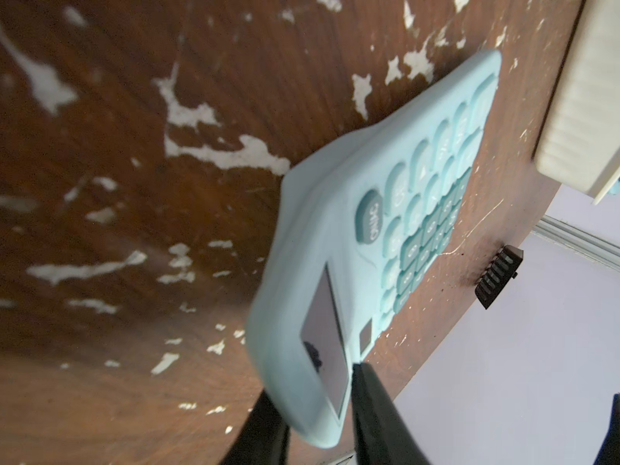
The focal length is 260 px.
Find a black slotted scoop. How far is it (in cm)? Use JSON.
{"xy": [500, 272], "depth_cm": 43.5}
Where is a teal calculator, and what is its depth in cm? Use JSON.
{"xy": [389, 181], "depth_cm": 7.6}
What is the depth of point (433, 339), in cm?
49.3
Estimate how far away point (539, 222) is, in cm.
69.8
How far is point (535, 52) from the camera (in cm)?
15.3
